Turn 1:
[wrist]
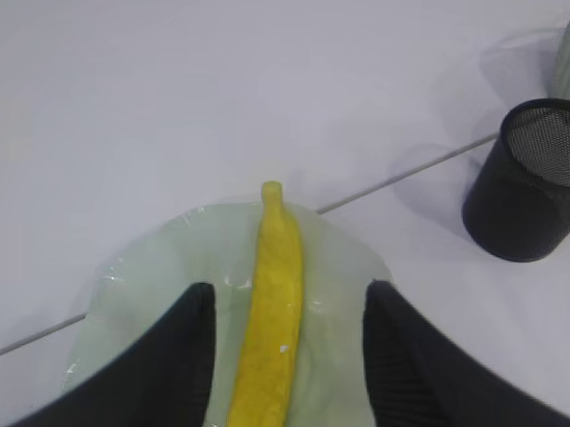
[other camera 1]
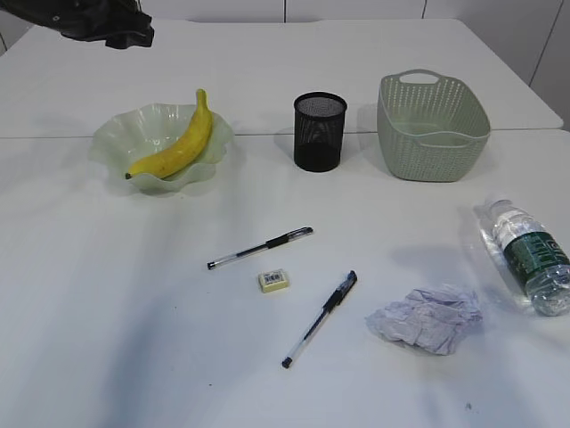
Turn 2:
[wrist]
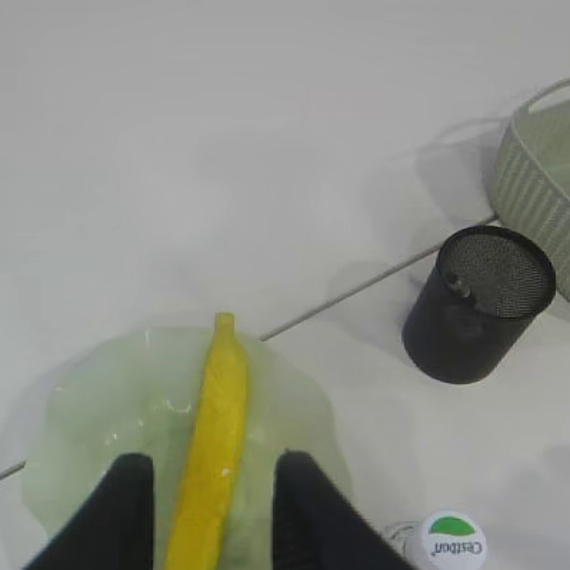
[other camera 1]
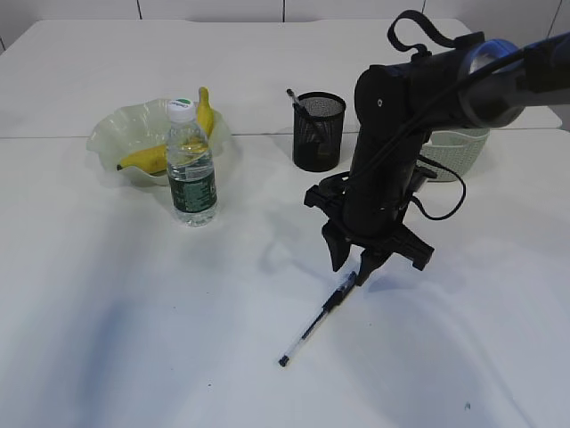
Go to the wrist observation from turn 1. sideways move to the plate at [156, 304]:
left: 95 mm
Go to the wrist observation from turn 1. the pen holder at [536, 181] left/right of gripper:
right
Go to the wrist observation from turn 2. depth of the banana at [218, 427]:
504 mm
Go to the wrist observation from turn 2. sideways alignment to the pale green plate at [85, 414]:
left: 89 mm
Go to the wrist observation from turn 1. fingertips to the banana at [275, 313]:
206 mm
